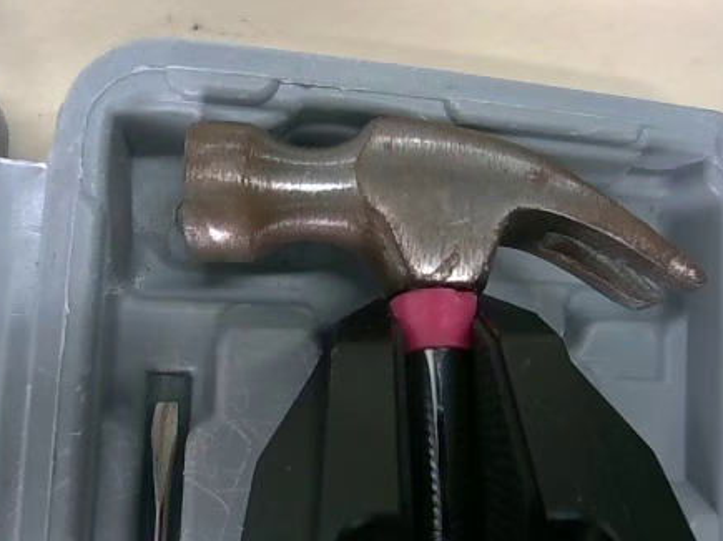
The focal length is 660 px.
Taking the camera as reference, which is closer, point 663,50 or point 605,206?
point 605,206

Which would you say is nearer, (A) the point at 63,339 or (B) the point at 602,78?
(A) the point at 63,339

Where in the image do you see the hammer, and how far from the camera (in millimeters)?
[418, 206], 91 millimeters

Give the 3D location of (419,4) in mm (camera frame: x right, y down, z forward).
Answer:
(11, -50, 119)

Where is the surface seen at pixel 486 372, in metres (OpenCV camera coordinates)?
(0.015, 0.012, 0.079)

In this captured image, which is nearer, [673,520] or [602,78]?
[673,520]

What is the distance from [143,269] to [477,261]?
0.159 ft

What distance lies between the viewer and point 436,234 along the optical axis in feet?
0.30

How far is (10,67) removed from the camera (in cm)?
11.1

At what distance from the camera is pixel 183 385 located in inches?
3.75

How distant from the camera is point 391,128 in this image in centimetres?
9.3

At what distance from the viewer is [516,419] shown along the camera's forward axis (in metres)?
0.07

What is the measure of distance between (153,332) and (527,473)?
0.188 ft

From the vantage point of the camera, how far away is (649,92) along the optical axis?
12.2 centimetres

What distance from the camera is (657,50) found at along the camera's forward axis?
123 millimetres

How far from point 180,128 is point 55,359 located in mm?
38

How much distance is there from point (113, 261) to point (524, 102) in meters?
0.07

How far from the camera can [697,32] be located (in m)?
0.12
